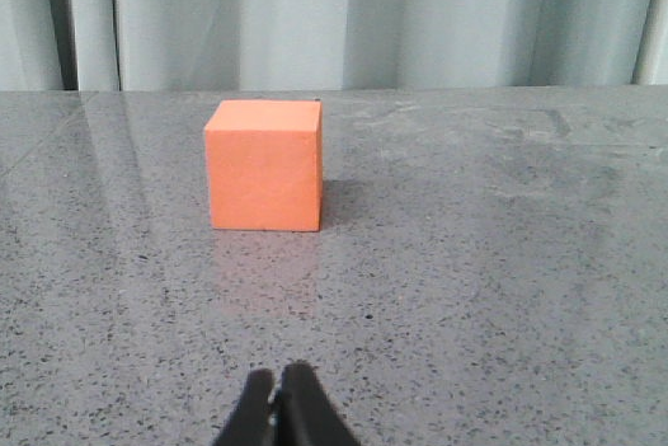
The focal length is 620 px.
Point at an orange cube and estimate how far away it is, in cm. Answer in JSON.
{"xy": [263, 144], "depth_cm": 33.3}
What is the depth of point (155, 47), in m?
0.635
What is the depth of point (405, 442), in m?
0.213
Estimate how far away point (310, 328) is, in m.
0.272
